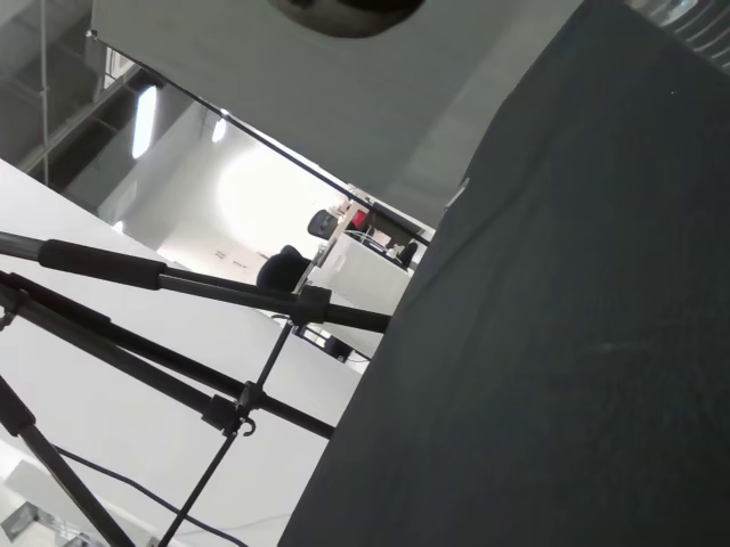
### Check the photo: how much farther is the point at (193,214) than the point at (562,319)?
7.04 meters.

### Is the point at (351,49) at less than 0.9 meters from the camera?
No.

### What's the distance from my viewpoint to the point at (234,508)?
1.93 meters.

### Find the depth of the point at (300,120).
2.29 meters.

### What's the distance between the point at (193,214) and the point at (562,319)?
7.32 meters.

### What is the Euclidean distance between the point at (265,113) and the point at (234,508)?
1.26 meters.

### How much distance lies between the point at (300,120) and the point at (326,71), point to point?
0.27 meters.

